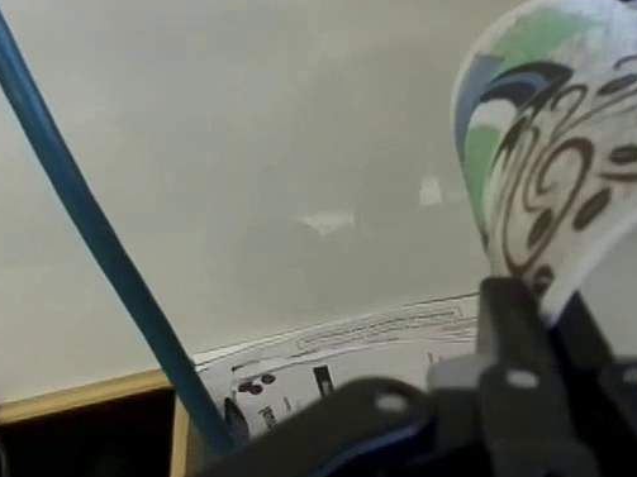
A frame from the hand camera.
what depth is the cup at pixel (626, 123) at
Approximately 6.4 inches

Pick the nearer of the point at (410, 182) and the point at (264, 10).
The point at (264, 10)

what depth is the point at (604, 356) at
Approximately 5.3 inches

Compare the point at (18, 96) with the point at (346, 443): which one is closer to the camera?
The point at (346, 443)

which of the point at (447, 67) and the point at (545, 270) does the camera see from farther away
The point at (447, 67)

